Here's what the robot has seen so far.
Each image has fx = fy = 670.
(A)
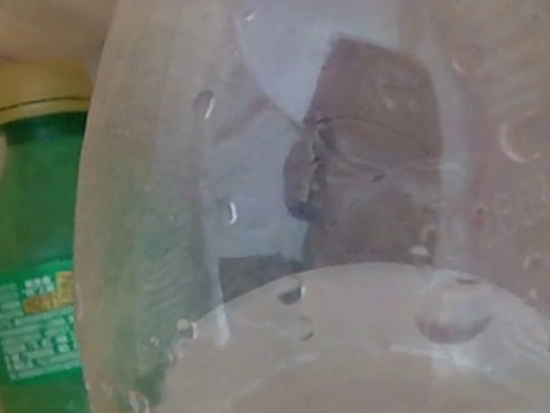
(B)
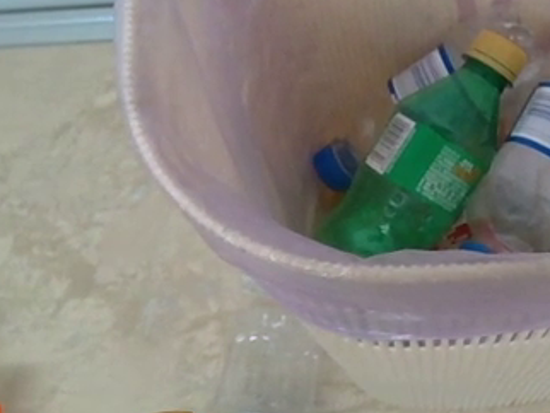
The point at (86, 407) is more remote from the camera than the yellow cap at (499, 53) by 0.136m.
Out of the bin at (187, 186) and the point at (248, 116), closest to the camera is the bin at (187, 186).
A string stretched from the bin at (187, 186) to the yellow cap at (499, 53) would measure 0.225m.
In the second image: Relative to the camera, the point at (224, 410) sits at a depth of 0.427m.
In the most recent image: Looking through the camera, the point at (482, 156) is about 0.336m away.
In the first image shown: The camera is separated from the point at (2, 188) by 0.219m.
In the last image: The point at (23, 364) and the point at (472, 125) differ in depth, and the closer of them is the point at (472, 125).
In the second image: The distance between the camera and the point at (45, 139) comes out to 0.587m.
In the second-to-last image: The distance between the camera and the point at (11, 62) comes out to 0.227m.
